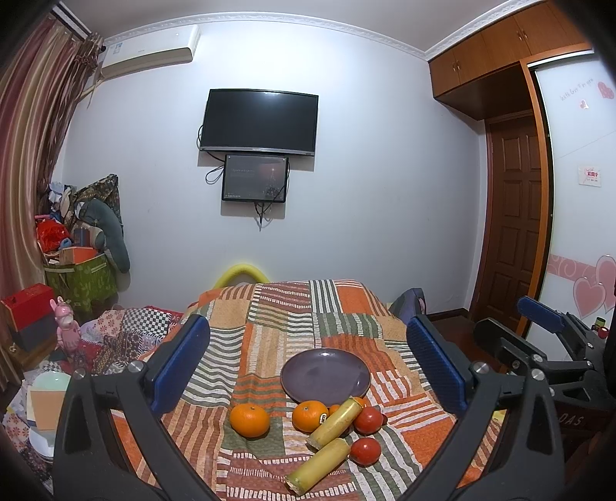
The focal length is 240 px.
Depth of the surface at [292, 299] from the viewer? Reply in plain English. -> From the look of it, the surface at [292, 299] is 0.81 m from the camera.
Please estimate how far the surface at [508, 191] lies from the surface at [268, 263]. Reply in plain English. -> The real-world distance between the surface at [508, 191] and the surface at [268, 263] is approximately 2.13 m.
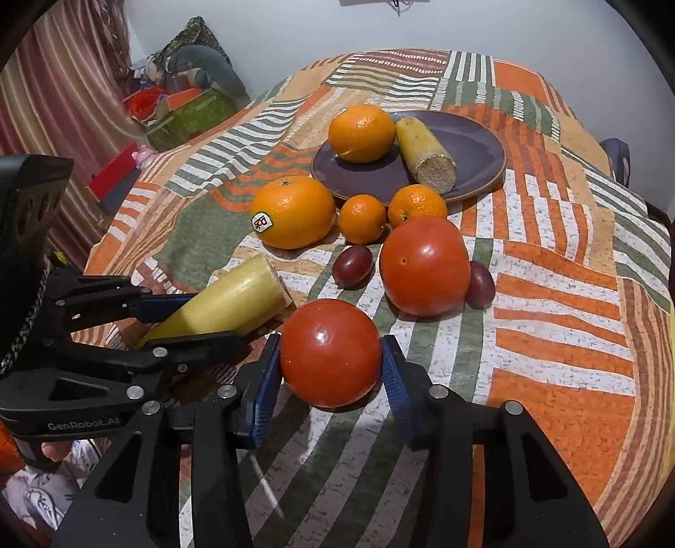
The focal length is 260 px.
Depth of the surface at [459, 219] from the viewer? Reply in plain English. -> From the look of it, the surface at [459, 219] is 0.17 m from the camera.
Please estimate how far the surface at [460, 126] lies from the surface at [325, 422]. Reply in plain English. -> The real-world distance between the surface at [460, 126] and the surface at [325, 422] is approximately 0.30 m.
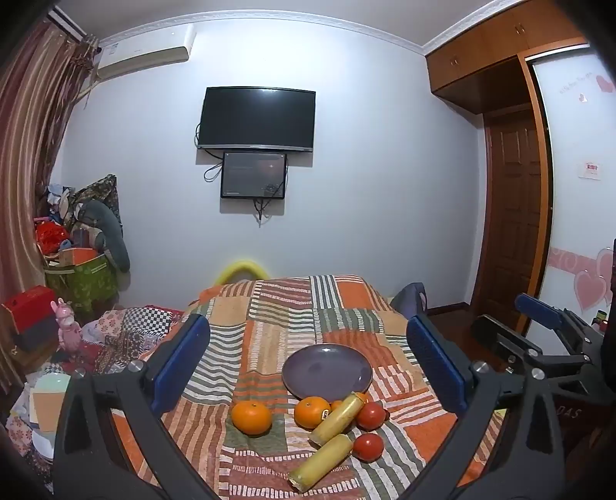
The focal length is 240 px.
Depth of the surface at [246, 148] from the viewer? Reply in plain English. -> From the look of it, the surface at [246, 148] is 1.32 m from the camera.
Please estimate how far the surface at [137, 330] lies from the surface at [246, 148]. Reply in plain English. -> The real-world distance between the surface at [137, 330] and the surface at [246, 148] is approximately 1.16 m.
